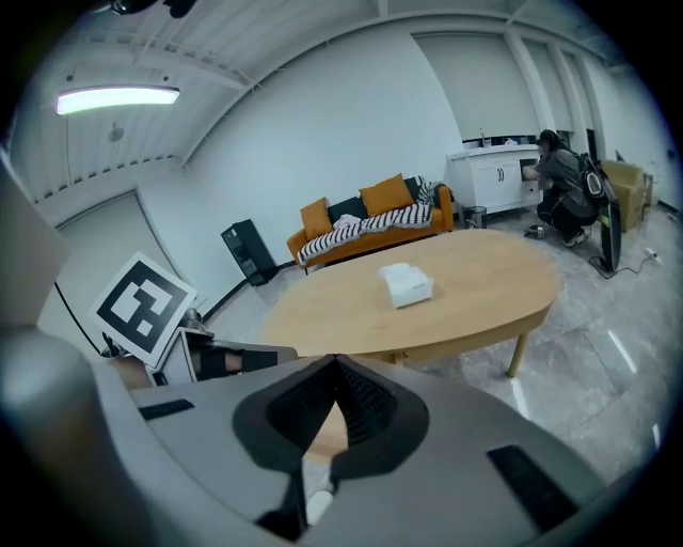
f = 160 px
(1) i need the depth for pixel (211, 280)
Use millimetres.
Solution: Depth: 2479 mm.
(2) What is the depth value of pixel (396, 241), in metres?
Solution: 1.480 m.
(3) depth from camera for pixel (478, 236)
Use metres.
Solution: About 0.495 m.
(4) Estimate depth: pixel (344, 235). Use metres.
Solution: 1.587 m or so.
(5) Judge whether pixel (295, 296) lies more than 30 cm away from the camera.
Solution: Yes.
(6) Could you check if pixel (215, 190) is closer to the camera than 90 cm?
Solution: No.
